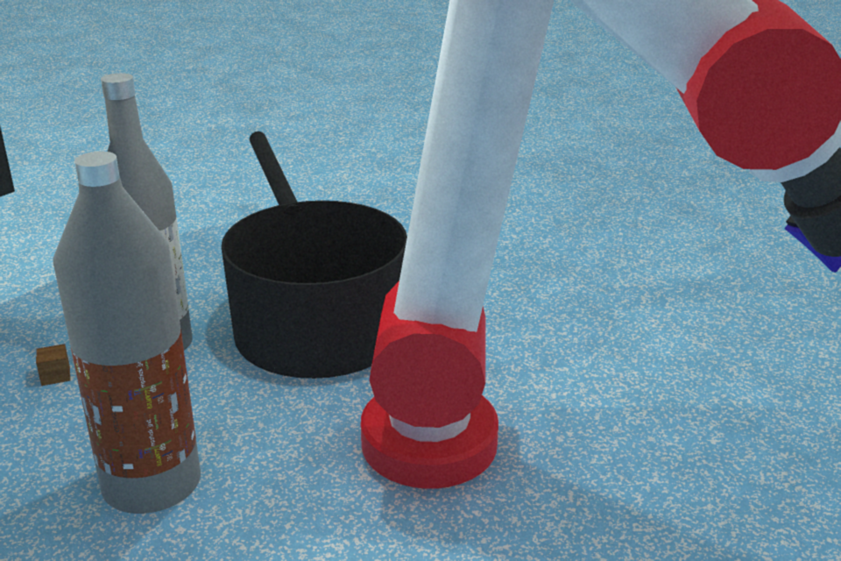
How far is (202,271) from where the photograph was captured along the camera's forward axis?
1.205m

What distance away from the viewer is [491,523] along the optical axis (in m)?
0.818

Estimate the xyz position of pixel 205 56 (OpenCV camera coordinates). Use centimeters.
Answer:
(-45.6, -47.5, 202.5)

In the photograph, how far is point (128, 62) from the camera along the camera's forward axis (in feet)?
6.507

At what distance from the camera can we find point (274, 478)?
0.867 m

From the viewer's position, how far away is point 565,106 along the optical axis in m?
1.758

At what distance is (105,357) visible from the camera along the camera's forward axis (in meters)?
0.747

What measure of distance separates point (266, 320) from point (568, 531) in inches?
14.64

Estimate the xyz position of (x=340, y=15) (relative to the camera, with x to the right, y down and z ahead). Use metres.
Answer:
(-0.196, -0.648, 2.335)

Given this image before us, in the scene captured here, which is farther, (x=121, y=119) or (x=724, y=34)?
(x=121, y=119)

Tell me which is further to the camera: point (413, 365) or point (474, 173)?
point (413, 365)

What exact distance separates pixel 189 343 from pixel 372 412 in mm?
271

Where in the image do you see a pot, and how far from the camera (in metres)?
[309, 253], 1.145 metres

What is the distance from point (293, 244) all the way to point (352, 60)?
0.970 meters

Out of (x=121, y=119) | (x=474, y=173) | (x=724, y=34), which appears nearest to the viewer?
(x=724, y=34)

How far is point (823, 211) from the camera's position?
71.7 centimetres

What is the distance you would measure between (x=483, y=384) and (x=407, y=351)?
7.0 centimetres

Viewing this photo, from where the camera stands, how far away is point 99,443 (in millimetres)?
798
